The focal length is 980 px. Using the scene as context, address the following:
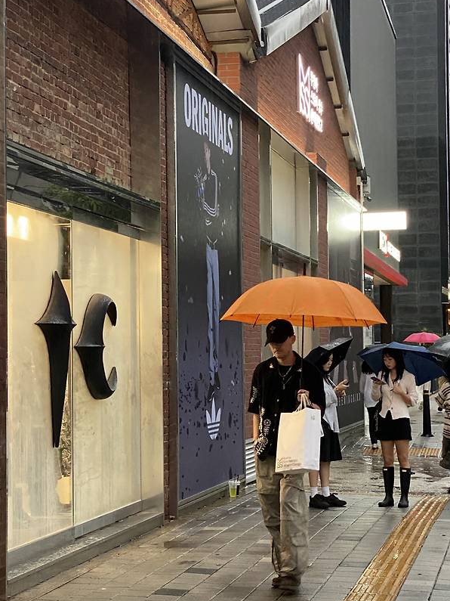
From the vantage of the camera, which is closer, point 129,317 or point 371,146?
point 129,317

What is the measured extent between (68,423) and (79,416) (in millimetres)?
209

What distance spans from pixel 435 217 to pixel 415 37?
8.95 meters

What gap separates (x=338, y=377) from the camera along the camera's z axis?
63.4ft

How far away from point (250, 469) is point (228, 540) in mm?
3861

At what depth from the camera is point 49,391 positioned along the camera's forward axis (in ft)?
25.9

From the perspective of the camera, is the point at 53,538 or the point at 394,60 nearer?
the point at 53,538

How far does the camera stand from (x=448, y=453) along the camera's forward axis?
11902 millimetres

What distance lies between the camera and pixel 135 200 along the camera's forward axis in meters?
9.46

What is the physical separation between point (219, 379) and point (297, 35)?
769 cm

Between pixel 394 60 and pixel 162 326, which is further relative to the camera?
pixel 394 60

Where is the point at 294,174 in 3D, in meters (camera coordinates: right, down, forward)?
(1.20, -2.17, 16.89)

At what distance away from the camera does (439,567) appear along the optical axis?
24.9 feet

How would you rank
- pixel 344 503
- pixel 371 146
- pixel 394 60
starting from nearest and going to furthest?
pixel 344 503 < pixel 371 146 < pixel 394 60

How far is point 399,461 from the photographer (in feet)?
36.0

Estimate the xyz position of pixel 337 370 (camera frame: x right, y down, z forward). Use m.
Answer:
(2.21, 1.37, 19.24)

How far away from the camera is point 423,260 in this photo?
48.9 metres

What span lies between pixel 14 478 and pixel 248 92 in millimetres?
7580

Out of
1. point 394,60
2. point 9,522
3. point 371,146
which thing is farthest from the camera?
point 394,60

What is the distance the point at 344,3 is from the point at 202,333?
47.3 feet

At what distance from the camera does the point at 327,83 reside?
1932 centimetres

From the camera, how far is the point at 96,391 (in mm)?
8673

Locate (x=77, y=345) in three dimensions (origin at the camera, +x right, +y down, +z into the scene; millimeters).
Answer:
(-1261, 380, 8407)
